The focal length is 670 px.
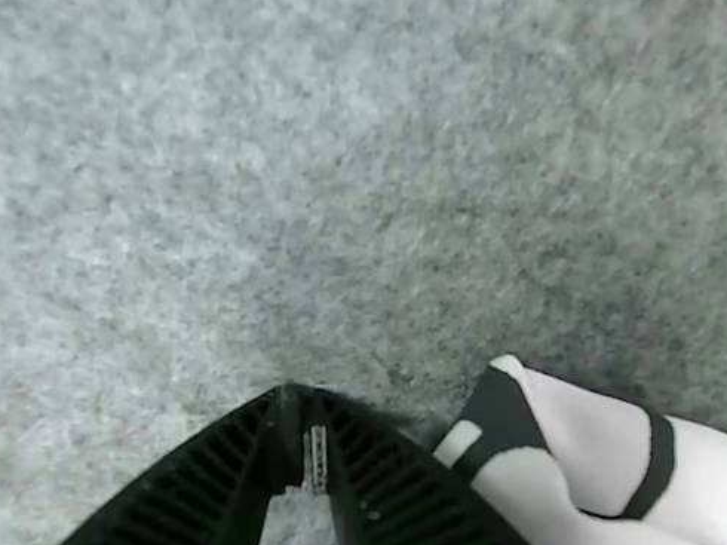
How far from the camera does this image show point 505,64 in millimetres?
100

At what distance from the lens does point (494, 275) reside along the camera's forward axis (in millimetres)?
110

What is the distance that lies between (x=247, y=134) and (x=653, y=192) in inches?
2.48

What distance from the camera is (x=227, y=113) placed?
0.10m

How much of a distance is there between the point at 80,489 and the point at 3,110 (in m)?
0.06

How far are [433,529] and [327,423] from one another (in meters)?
0.03

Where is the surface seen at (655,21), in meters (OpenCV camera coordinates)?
(0.041, -0.036, 0.100)

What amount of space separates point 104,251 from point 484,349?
0.208 ft

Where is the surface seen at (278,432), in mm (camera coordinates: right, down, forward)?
(-14, 26, 108)

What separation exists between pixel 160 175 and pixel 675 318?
0.09 metres

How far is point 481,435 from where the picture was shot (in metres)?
0.10

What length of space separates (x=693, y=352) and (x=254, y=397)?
7.5 centimetres

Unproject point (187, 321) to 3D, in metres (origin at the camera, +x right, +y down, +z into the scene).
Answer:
(-0.029, 0.008, 0.108)

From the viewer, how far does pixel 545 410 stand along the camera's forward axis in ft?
0.35

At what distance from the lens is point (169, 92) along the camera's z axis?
9.7cm

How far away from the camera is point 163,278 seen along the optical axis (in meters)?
0.10

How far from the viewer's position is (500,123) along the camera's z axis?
10.2cm

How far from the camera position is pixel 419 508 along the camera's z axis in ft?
0.29
